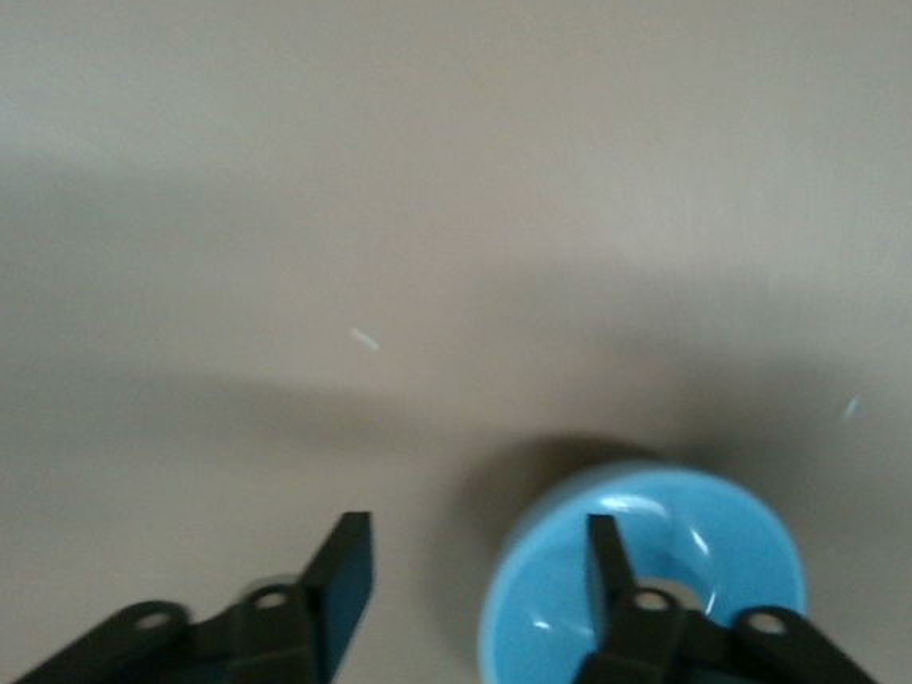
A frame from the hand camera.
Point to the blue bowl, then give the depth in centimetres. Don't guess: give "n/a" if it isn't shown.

(703, 546), 26.1 cm

